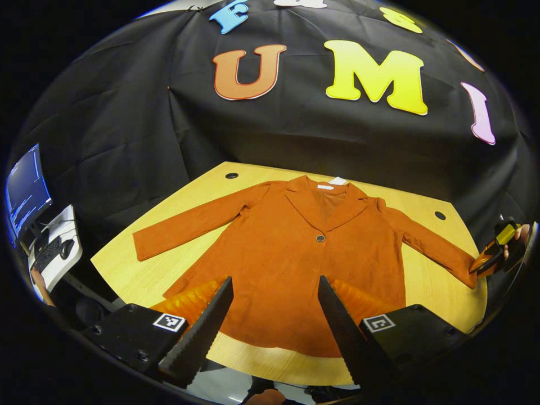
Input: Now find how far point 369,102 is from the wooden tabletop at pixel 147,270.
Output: 80.4 cm
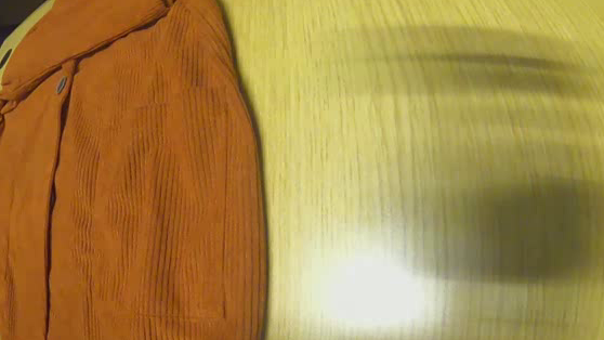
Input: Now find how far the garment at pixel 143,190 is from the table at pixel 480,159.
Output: 18.4 cm
